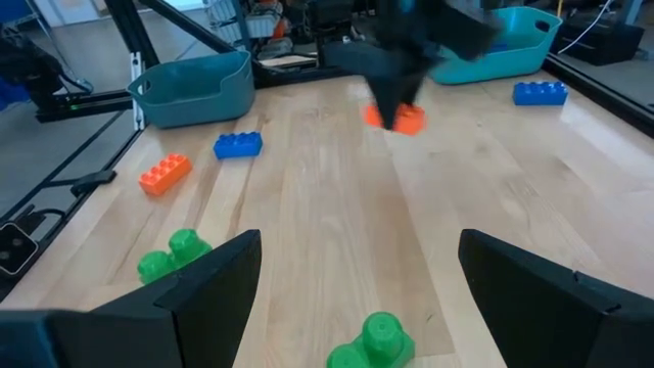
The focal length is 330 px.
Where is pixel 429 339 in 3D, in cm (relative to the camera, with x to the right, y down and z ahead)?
(7.2, 10.9, 23.4)

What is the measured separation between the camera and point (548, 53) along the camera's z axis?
0.548 meters

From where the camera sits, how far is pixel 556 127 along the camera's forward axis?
0.416m

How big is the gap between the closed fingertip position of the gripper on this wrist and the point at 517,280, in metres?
0.047

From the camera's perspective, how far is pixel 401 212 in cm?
33.8

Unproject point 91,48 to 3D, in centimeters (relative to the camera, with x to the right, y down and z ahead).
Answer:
(-255.5, -148.7, 352.3)

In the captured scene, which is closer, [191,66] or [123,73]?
[191,66]

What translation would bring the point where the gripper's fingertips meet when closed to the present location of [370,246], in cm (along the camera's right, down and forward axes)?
(2.8, 3.8, 20.0)

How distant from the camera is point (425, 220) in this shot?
0.325 metres

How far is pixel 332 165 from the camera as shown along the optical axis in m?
0.420

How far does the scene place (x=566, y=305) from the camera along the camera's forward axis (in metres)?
0.064

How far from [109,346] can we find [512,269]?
82 millimetres

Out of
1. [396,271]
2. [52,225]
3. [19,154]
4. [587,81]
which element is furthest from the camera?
[19,154]

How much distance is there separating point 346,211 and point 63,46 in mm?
4803

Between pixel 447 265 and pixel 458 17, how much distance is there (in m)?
0.208

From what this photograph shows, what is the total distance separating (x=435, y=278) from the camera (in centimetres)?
27.2

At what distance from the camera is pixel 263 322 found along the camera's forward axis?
263mm

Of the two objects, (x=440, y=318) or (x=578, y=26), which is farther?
(x=578, y=26)

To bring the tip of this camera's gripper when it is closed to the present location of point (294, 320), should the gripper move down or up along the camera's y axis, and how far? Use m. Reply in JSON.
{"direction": "down", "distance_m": 0.087}

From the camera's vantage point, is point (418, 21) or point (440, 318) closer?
point (440, 318)

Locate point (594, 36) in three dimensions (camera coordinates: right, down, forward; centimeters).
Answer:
(191.4, -108.6, 236.4)

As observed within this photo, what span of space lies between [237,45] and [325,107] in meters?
2.279

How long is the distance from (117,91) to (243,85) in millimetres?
332

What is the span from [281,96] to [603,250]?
516mm

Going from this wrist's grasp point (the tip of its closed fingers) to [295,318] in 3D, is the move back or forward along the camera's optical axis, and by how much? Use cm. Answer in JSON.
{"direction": "forward", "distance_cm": 15.2}

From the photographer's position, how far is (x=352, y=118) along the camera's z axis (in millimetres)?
512

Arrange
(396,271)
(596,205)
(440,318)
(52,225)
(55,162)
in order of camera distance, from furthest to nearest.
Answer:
(55,162), (52,225), (596,205), (396,271), (440,318)
